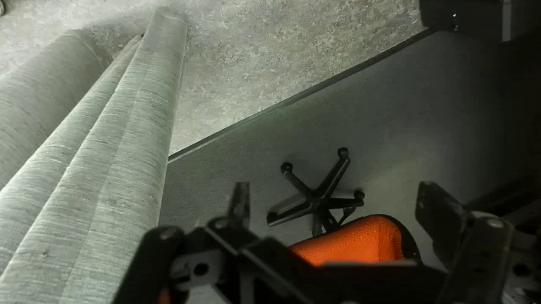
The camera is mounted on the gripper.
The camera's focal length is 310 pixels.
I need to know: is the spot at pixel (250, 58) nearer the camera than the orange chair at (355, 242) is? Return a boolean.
false

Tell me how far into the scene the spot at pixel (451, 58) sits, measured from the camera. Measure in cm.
~163.9 cm

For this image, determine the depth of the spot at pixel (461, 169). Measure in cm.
~203.4 cm

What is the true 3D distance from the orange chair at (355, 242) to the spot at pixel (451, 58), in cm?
~113.6 cm

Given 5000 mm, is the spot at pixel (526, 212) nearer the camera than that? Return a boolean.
true

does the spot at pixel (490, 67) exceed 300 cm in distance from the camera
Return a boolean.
false

